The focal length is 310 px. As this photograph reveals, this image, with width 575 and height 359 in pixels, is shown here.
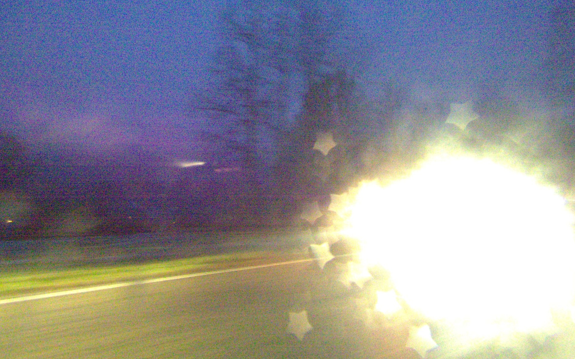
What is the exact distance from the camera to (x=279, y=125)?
17.0 metres

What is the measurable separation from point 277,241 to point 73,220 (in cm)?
1070

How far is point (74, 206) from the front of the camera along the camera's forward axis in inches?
582

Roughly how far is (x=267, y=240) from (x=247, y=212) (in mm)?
8700

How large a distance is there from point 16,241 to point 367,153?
15.7m

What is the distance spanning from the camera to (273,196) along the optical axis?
17.3 meters

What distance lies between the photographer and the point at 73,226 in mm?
14349

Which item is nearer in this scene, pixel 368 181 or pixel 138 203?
pixel 138 203

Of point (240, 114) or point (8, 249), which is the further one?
point (240, 114)

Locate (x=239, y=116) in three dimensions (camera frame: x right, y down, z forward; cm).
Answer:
(-249, -314, 1607)

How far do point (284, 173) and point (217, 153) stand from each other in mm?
3726

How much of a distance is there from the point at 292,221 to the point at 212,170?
581cm

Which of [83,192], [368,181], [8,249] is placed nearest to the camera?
[8,249]

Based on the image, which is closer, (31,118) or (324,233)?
(31,118)

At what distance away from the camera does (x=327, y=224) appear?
15187 mm

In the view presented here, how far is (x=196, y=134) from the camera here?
16.9m

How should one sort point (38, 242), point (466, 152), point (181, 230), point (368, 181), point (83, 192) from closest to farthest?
point (38, 242) → point (181, 230) → point (83, 192) → point (368, 181) → point (466, 152)

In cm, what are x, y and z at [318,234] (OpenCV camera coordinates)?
(106, 184, 1069)

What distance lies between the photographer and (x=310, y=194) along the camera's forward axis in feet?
156

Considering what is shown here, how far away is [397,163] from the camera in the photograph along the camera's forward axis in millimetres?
52872

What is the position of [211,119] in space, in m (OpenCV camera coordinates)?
(-5.05, -3.79, 20.58)

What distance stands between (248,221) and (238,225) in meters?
0.76

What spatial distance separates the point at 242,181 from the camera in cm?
1860
